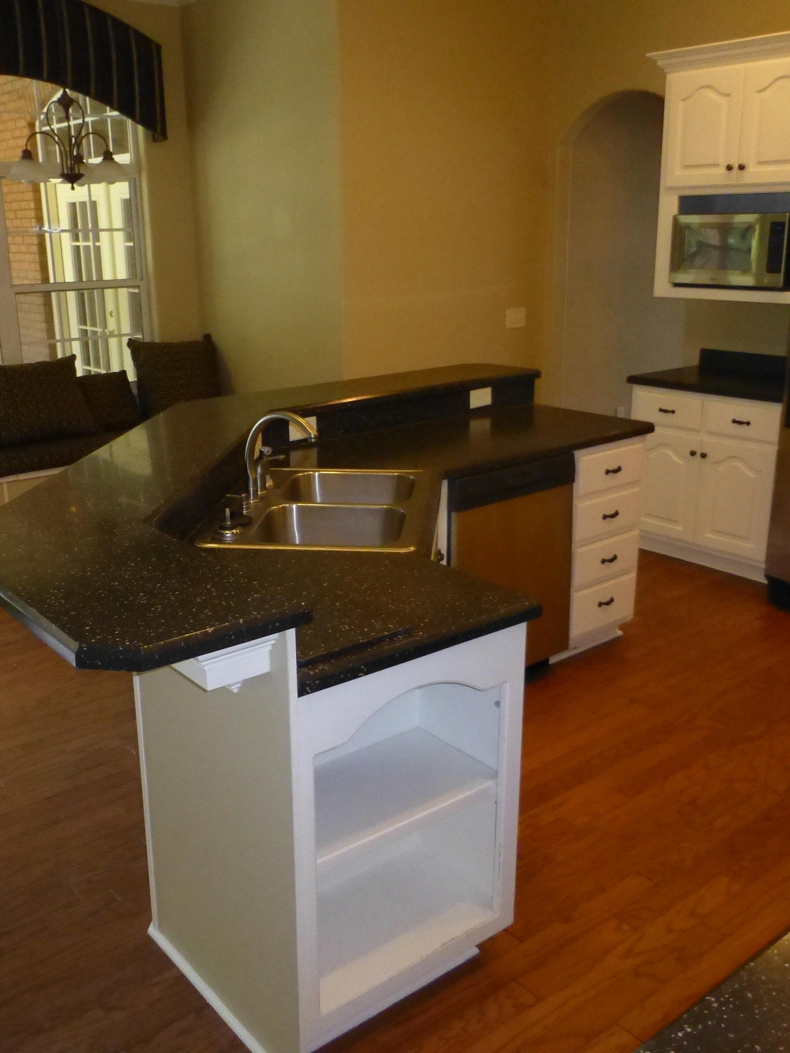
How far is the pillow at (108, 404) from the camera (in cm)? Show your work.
Endpoints: (100, 373), (121, 429)
Actual size ≈ 35.8 cm
Size in the image = √((121 - 100)² + (429 - 373)²) = 60 px
Focal length ≈ 970 px
Depth = focal length × actual size / size in the image = 970 × 35.8 / 60 = 578.8 cm
